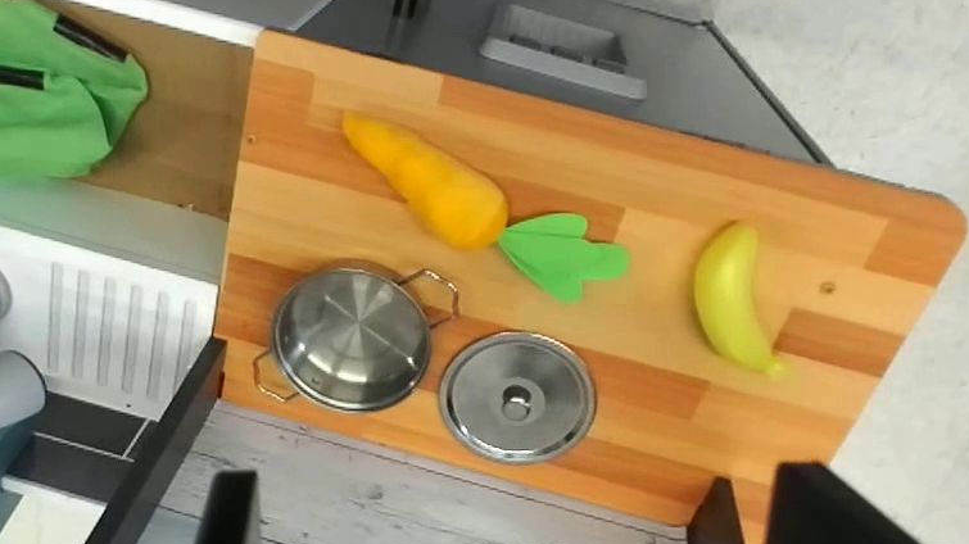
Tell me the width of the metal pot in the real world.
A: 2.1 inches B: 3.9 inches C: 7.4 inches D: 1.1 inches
B
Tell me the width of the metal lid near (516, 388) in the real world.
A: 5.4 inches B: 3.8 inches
B
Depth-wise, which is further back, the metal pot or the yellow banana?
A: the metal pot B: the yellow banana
A
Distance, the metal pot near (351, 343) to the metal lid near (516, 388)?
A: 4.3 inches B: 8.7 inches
A
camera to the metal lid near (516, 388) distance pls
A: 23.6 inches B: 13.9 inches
A
